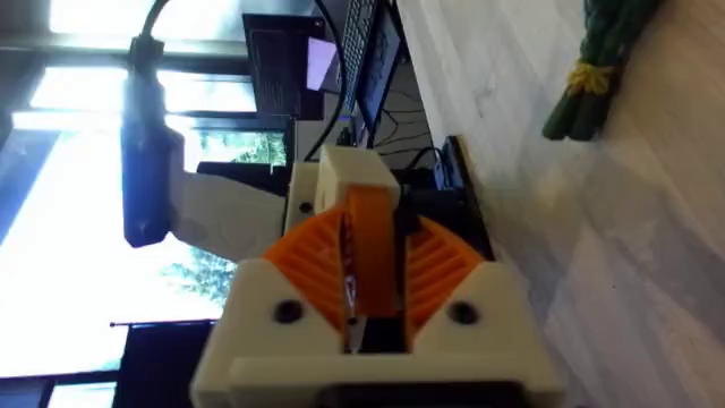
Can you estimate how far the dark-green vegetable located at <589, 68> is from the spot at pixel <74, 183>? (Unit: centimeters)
Looks like 373.5 centimeters.

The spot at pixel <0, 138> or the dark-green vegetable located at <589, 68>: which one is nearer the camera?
That's the dark-green vegetable located at <589, 68>.

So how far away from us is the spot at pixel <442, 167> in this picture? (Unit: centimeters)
That's 51.0 centimeters.

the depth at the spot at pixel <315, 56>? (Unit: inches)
Estimated at 79.5 inches.

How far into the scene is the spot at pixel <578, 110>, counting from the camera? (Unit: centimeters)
About 24.9 centimeters from the camera.

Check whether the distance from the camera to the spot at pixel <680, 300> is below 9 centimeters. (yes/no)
No

